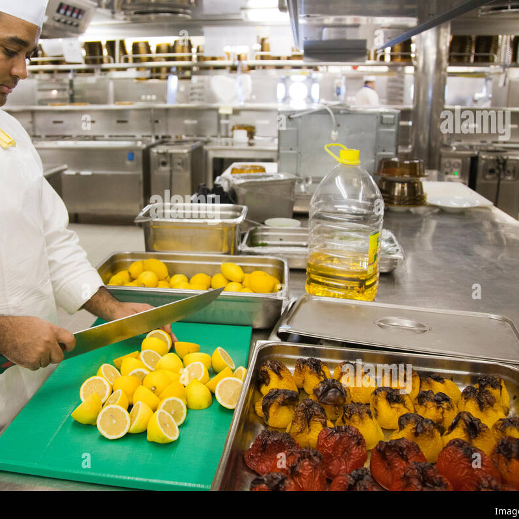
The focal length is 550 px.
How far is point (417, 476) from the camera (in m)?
0.86
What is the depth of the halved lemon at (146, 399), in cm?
123.7
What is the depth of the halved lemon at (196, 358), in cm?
143.7
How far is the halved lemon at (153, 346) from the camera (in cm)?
153.0
